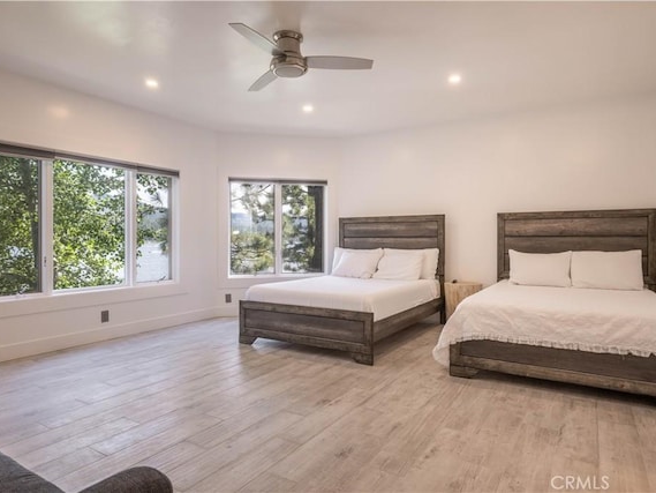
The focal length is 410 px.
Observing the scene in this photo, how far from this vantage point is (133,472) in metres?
0.96

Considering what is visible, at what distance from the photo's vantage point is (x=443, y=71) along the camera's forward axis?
11.7 ft

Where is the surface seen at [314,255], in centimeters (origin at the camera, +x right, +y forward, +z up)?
(-20, 616, -14)

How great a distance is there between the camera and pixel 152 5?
2.61 m

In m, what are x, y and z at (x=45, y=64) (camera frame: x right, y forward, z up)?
(-2.40, 3.55, 1.55)

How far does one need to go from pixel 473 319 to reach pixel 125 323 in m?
3.77

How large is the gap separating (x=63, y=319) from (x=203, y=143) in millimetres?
2746

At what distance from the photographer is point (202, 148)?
5.60m

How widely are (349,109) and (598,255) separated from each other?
306 centimetres

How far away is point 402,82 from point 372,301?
82.3 inches

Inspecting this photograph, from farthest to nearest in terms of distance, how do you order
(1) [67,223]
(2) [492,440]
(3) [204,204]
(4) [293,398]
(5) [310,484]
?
(3) [204,204], (1) [67,223], (4) [293,398], (2) [492,440], (5) [310,484]

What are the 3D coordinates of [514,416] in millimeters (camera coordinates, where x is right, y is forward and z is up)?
(1150, 2458, -1042)

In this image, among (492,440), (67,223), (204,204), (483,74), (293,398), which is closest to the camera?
(492,440)

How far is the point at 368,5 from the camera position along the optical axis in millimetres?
2561

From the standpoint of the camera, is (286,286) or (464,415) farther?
(286,286)

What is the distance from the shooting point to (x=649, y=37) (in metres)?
2.92

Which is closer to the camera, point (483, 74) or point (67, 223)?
point (483, 74)

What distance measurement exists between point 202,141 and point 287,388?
12.7 feet

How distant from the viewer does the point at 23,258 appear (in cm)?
395

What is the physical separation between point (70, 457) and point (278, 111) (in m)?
3.85

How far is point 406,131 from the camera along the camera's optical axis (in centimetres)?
555

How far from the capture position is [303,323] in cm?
390

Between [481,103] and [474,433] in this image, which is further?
[481,103]
